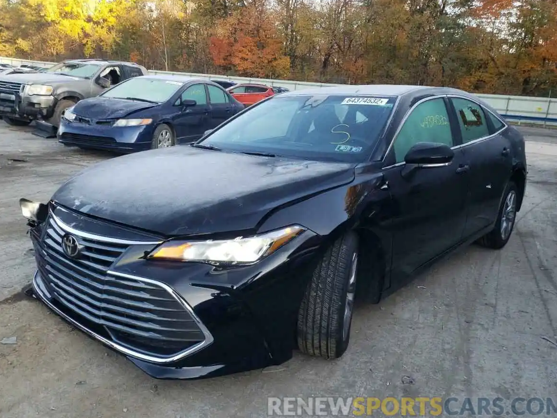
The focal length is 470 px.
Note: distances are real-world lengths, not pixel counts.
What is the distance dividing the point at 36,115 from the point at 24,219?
6.32 m

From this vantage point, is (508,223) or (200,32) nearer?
(508,223)

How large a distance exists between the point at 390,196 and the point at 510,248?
2756 millimetres

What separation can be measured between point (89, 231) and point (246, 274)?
0.81 m

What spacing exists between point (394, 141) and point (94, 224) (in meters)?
1.95

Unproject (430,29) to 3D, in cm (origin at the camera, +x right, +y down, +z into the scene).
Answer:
(1103, -1297, 3396)

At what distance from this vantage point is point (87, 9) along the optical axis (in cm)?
4442

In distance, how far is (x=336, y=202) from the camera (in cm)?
257

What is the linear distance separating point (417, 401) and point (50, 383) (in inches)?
74.2

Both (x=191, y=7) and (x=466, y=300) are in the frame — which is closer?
(x=466, y=300)

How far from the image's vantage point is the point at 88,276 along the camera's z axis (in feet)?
7.51

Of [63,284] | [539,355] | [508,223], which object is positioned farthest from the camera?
[508,223]

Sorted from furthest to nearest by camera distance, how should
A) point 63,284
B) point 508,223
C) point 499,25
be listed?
point 499,25, point 508,223, point 63,284

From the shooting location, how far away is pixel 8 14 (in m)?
57.9

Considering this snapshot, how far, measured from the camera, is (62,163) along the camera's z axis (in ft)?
25.9

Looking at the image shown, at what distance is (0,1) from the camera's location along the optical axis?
5990 centimetres

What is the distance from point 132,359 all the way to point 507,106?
96.2 feet

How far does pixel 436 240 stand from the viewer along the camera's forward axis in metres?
3.49

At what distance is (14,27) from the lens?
57749 millimetres

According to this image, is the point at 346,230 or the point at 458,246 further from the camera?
the point at 458,246

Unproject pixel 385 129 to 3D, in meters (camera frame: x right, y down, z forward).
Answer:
(0.73, -0.54, 3.20)

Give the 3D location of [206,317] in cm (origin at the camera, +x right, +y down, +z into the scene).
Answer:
(-33, 49, 214)

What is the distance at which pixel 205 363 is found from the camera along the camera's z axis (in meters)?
2.21
